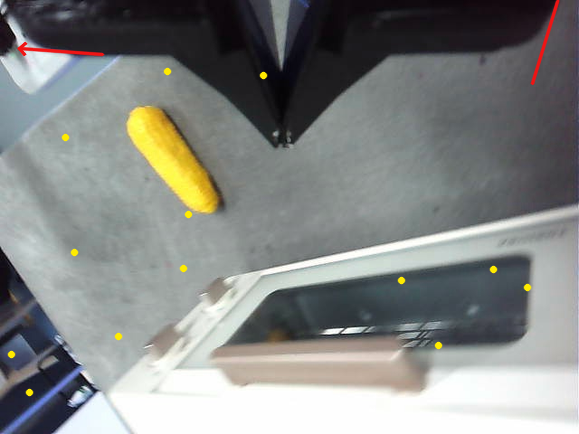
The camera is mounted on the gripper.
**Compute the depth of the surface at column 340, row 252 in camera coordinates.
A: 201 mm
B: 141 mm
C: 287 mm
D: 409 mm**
D

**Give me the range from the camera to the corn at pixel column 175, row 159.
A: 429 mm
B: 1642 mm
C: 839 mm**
A

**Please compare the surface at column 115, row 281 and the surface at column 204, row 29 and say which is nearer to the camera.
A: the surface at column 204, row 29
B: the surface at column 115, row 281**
A

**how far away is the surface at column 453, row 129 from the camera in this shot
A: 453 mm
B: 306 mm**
B

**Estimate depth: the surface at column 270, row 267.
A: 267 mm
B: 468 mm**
B

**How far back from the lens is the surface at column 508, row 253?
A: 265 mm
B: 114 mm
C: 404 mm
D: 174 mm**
A

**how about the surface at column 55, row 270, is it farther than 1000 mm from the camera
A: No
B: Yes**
A

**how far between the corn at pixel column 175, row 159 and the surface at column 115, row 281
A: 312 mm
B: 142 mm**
A

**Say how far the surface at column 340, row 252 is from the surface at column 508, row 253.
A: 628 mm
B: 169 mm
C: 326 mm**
B

